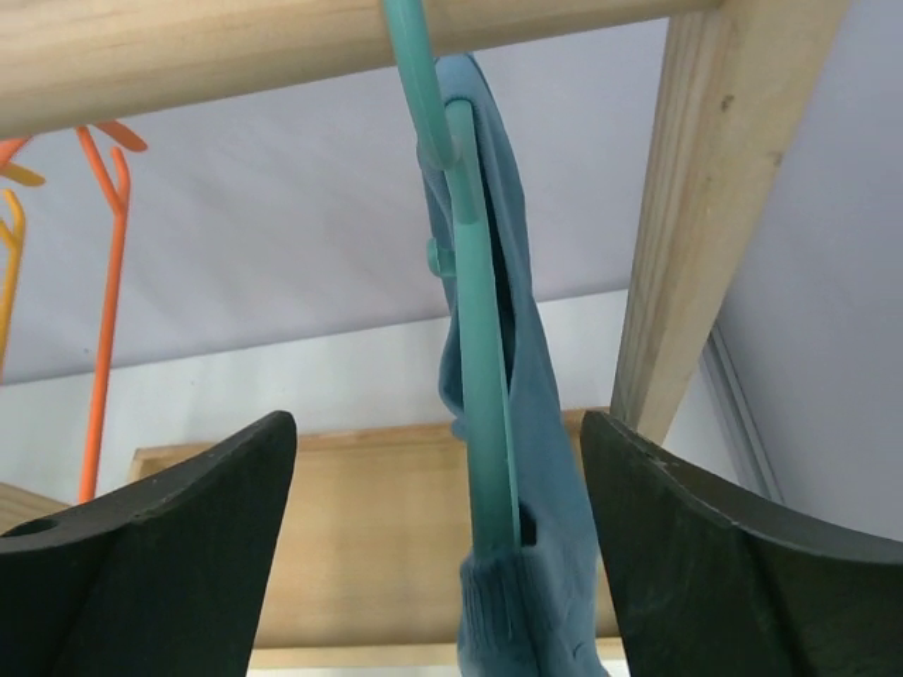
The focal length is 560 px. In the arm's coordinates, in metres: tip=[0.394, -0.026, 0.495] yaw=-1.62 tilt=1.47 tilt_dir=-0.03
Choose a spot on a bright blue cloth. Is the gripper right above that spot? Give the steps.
Bright blue cloth: pixel (528, 621)
Where the gripper would land: (528, 630)
Error right in the image ≈ 0.019 m
Error up in the image ≈ -0.050 m
Image right, in the arm's axes = (cos(yaw), sin(yaw)) = (cos(-1.62), sin(-1.62)) = (-0.049, -0.999)
Image up, in the arm's axes = (-sin(yaw), cos(yaw)) = (0.999, -0.049)
Move = error right × image right + error up × image up = 0.019 × (-0.049, -0.999) + (-0.050) × (0.999, -0.049) = (-0.051, -0.017) m
New position = tip + move = (0.394, -0.026) + (-0.051, -0.017) = (0.343, -0.043) m
Length of the move = √((-0.051)² + (-0.017)²) = 0.054 m
Lined up (within 0.02 m)? 0.054 ≥ 0.02, so no
